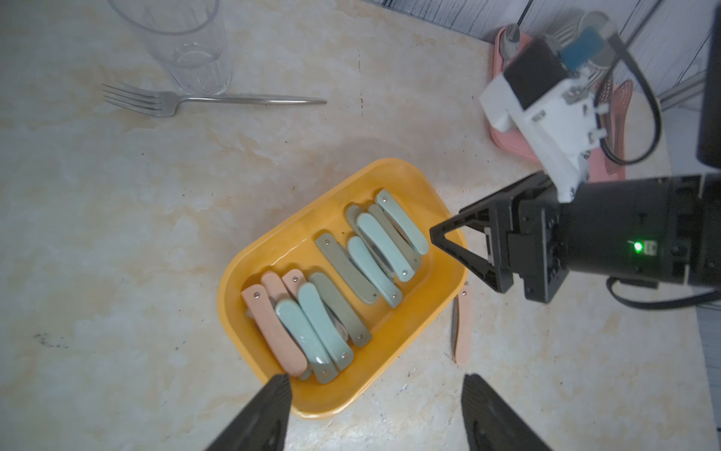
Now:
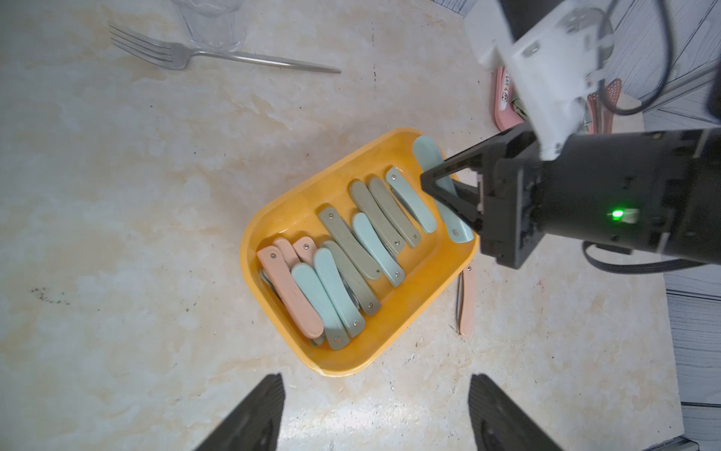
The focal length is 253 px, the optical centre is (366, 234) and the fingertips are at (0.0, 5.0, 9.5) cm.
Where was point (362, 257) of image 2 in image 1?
[359, 282]
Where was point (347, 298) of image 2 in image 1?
[334, 331]
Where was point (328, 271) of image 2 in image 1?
[313, 306]
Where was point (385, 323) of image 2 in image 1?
[375, 353]
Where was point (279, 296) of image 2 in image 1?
[262, 334]
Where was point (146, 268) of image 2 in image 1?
[138, 309]
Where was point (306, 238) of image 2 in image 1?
[296, 271]
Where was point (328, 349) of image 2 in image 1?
[316, 384]
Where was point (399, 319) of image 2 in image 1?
[389, 349]
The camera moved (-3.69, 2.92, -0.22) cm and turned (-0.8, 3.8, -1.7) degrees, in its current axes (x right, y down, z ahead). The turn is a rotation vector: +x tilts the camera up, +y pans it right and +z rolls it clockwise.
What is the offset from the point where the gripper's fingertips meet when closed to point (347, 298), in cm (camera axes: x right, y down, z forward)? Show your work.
Same point in image 1: (334, 331)
Lens distortion: small
Without the rotation = (334, 331) rotated by (0.8, -3.8, 1.7) degrees = (314, 327)
Shift in x = 314 − 347 = -33 px
Pixels from centre = 314 − 366 = -52 px
Depth = (focal length × move right − pixels from centre × move ahead) / shift = (253 × (-3.69) − (-52) × (-0.22)) / (-33) = (-933.57 − 11.44) / (-33) = -945.01 / (-33) = 28.6 cm
Right of the camera ≈ -2.1 cm
Down from the camera ≈ 6.8 cm
From the fingertips = (right, down, depth) − fingertips = (-2.1, 6.8, 28.6) − (0.0, 5.0, 9.5) = (-2.1, 1.8, 19.1) cm
Between the fingers? no
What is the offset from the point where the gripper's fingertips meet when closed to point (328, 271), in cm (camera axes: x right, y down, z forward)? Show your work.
Same point in image 1: (313, 306)
Lens distortion: small
Without the rotation = (313, 306) rotated by (0.8, -3.8, 1.7) degrees = (293, 301)
Shift in x = 293 − 328 = -35 px
Pixels from centre = 293 − 366 = -73 px
Depth = (focal length × move right − pixels from centre × move ahead) / shift = (253 × (-3.69) − (-73) × (-0.22)) / (-35) = (-933.57 − 16.06) / (-35) = -949.63 / (-35) = 27.1 cm
Right of the camera ≈ -4.0 cm
Down from the camera ≈ 3.7 cm
From the fingertips = (right, down, depth) − fingertips = (-4.0, 3.7, 27.1) − (0.0, 5.0, 9.5) = (-4.0, -1.3, 17.6) cm
Between the fingers? no
